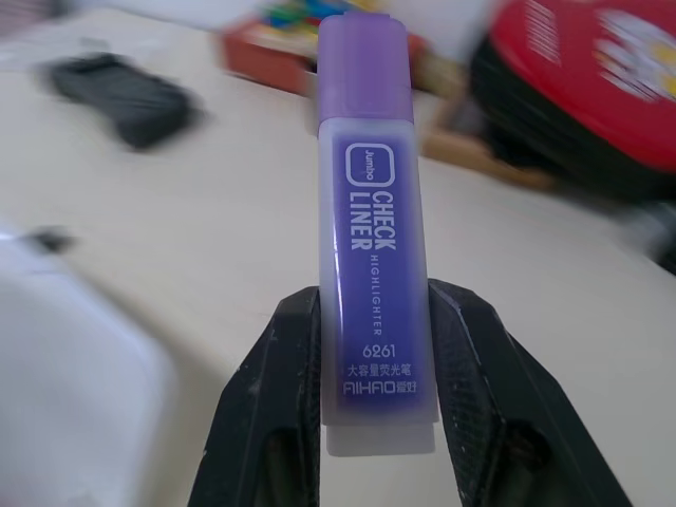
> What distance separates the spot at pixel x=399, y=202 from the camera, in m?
0.097 m.
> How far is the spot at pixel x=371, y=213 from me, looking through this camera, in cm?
9.6 cm.
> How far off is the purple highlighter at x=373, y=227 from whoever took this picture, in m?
0.095 m.
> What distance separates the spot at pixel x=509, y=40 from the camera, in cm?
32.0 cm.
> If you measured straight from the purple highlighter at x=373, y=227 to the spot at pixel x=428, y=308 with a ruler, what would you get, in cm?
2.2 cm.
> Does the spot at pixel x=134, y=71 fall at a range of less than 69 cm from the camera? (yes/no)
Yes.
